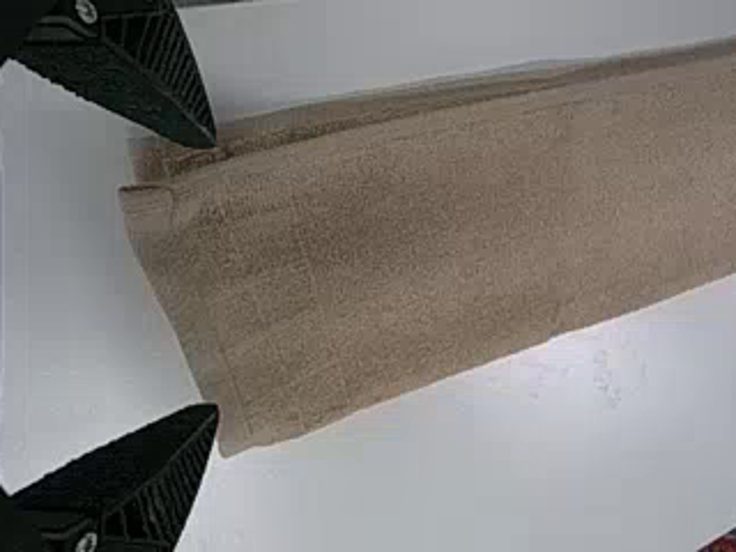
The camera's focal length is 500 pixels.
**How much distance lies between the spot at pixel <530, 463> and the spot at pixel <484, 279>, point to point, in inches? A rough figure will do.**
7 inches

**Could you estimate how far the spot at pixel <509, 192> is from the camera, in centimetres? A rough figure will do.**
27 centimetres

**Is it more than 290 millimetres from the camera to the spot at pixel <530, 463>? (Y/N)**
Y

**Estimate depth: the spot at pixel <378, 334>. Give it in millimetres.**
279 millimetres

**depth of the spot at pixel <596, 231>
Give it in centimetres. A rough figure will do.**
31 centimetres

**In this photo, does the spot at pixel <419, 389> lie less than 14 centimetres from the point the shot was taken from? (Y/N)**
N

